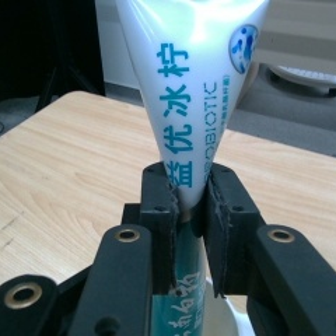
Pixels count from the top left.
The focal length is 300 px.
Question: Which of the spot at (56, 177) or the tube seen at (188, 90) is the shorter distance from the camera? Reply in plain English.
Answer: Between the spot at (56, 177) and the tube seen at (188, 90), the one more in the foreground is the tube seen at (188, 90).

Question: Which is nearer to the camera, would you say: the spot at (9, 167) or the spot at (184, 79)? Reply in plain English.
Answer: For the spot at (9, 167) versus the spot at (184, 79), closer to the camera is the spot at (184, 79).

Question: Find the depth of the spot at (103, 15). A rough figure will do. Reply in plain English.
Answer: Along the camera's viewing axis, the spot at (103, 15) is 1467 mm out.

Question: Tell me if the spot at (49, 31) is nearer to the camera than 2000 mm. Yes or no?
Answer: yes

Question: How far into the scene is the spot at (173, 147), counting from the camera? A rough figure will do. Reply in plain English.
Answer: From the viewpoint of this photo, the spot at (173, 147) is 84 mm away.

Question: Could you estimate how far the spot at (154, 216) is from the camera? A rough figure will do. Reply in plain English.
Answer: The distance between the camera and the spot at (154, 216) comes out to 77 mm.

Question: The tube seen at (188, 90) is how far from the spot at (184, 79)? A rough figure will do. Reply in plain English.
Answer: A string stretched from the spot at (184, 79) to the tube seen at (188, 90) would measure 3 mm.

